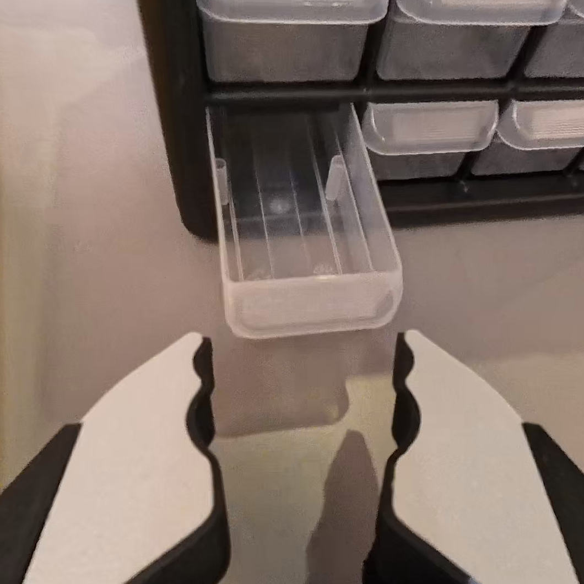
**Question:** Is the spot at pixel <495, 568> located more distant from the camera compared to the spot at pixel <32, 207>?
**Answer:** No

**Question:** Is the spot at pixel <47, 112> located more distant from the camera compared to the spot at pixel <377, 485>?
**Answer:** Yes

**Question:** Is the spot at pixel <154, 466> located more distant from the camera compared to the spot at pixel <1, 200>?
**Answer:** No

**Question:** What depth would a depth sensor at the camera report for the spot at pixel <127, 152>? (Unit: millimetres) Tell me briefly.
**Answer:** About 245 millimetres from the camera.

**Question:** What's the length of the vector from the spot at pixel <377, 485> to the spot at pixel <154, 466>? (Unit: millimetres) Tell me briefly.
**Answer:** That's roughly 105 millimetres.

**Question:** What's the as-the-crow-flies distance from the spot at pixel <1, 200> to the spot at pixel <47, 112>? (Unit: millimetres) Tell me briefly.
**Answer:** About 62 millimetres apart.

